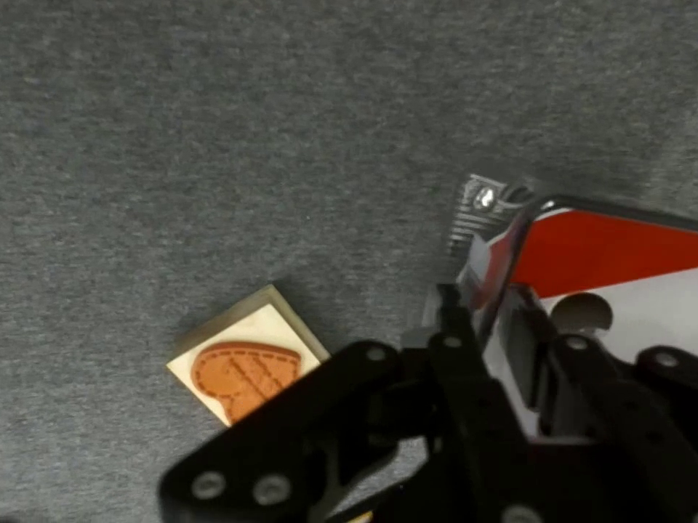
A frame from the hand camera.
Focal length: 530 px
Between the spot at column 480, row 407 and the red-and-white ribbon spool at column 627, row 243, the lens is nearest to the spot at column 480, row 407.
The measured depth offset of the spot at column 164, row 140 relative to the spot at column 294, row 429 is 4.0 inches.
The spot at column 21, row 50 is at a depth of 7.2 inches.
